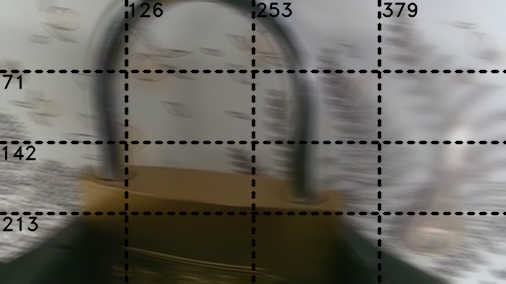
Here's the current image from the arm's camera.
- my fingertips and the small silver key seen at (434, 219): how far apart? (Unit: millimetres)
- 67 millimeters.
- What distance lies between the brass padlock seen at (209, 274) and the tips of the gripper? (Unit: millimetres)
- 29 millimeters.
